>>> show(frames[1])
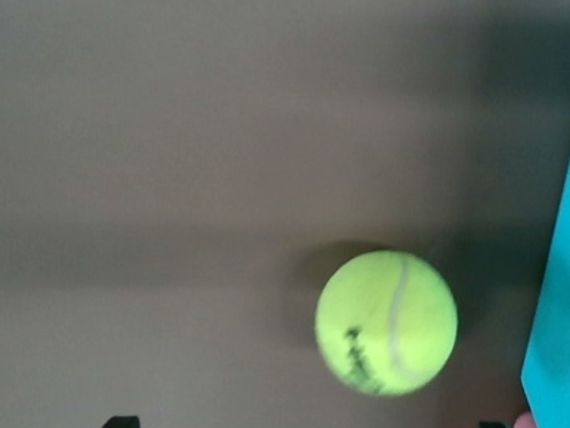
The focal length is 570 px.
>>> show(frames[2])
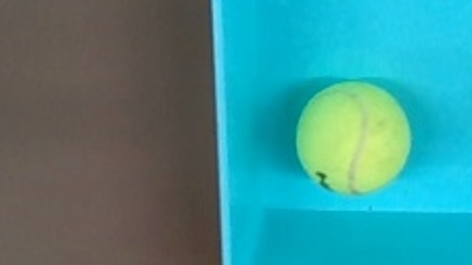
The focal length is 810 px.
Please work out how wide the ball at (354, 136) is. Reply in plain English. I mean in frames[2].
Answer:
65 millimetres wide.
